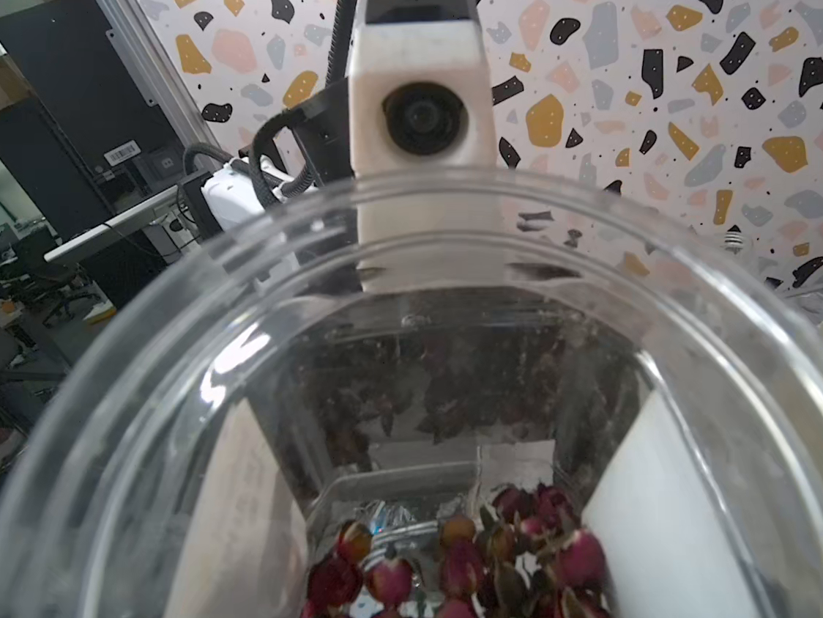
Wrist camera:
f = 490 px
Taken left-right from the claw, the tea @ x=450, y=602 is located 0.2 centimetres left.
